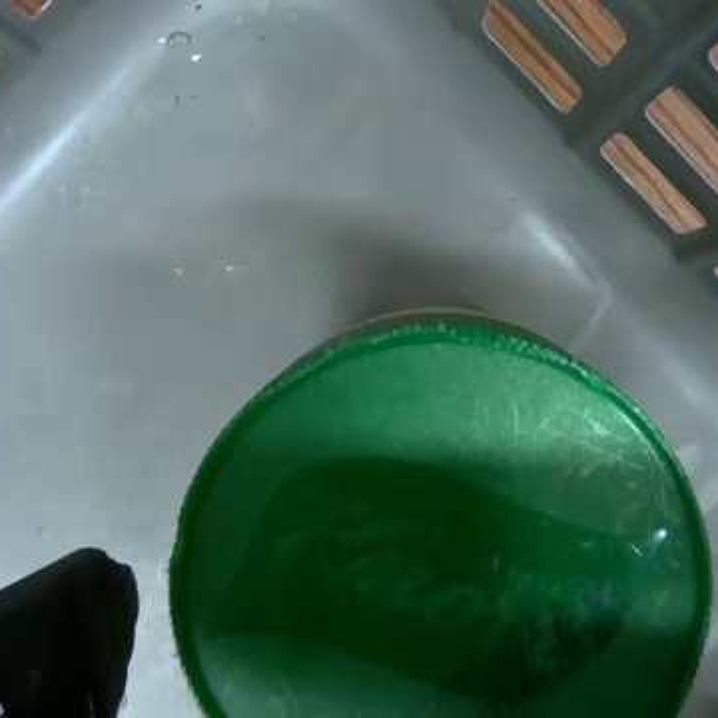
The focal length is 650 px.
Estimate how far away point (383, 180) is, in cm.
15.3
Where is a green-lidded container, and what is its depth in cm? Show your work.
Pixel: (439, 557)
Edge pixels: (179, 516), (698, 513)
Size in pixels = sqrt((698 - 179)^2 + (516 - 513)^2) = 519 px
True size ≈ 6.1 cm
Depth = focal length * true size / size in pixels = 650 * 6.1 / 519 = 7.6 cm
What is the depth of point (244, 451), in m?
0.08
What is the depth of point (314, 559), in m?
0.08
